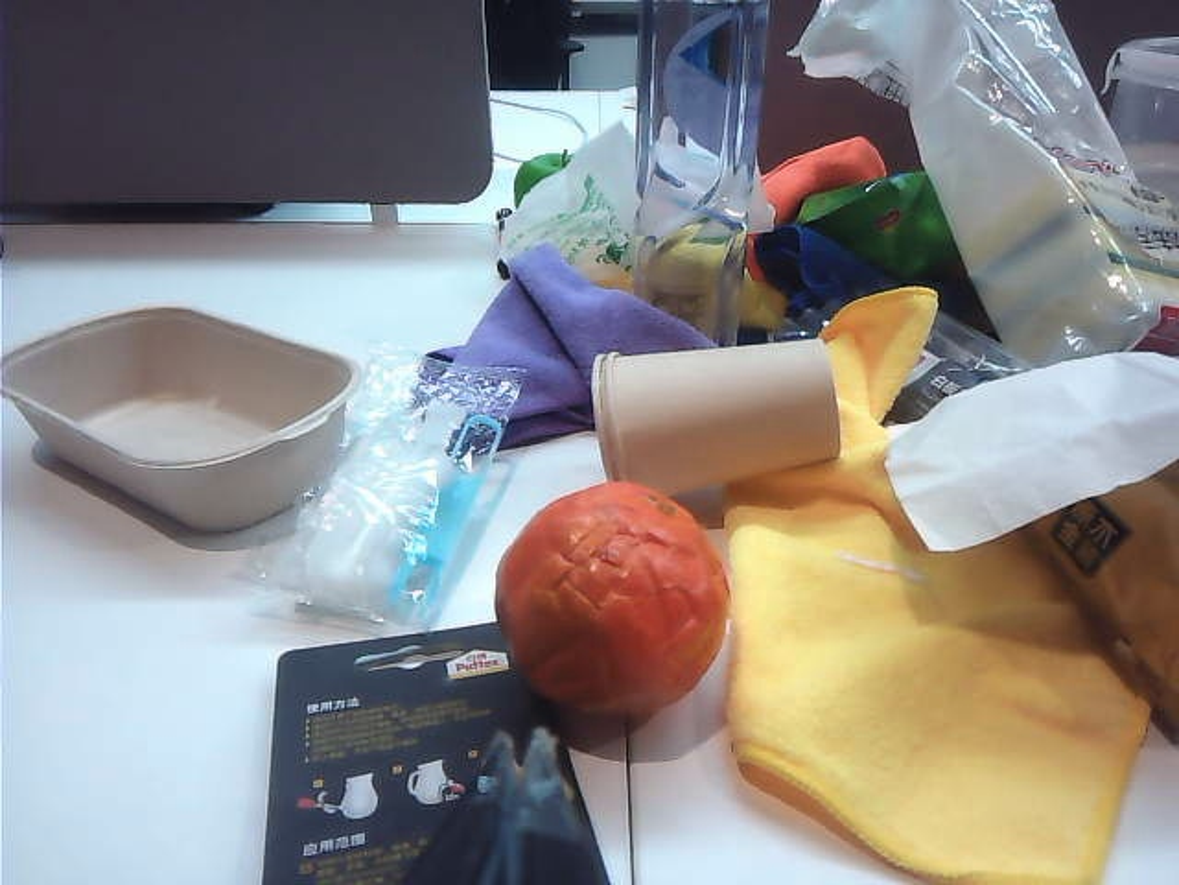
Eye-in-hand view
### For an observer opposite the camera and looking at it, does the dark printed card at (387,723) appear to the left of the orange ball?
No.

### Turn the picture a full 360 degrees. Is the orange ball now to the left or right of the dark printed card at (387,723)?
Right.

### If you crop this photo a little at a time from the bottom edge, which of the orange ball or the dark printed card at (387,723) gets cut off first?
The dark printed card.

### What sign is the yellow cloth at (931,699)'s horizontal offset from centre if rightward counts as positive, positive or negative?
Positive.

